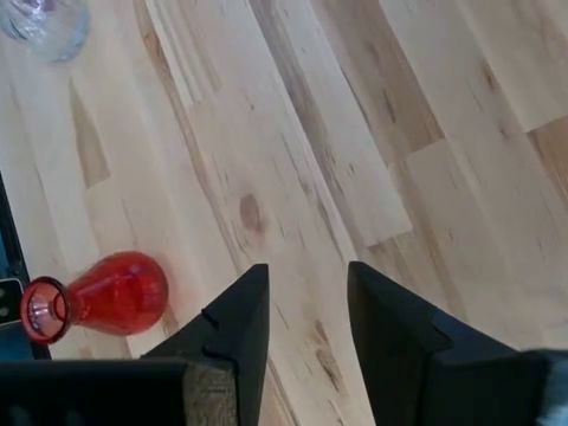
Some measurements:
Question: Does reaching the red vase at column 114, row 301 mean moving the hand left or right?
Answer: Left

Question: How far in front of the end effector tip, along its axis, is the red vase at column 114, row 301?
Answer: 5.7 in

